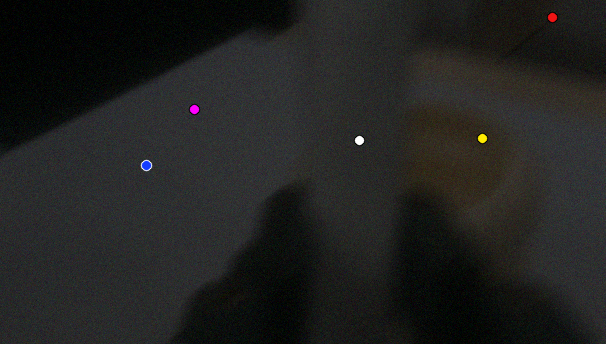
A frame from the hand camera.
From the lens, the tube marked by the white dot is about 8 centimetres away.
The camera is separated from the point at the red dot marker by 205 centimetres.
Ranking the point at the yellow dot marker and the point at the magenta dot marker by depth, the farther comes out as the point at the magenta dot marker.
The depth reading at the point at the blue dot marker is 39 centimetres.
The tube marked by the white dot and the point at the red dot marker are 236 centimetres apart.
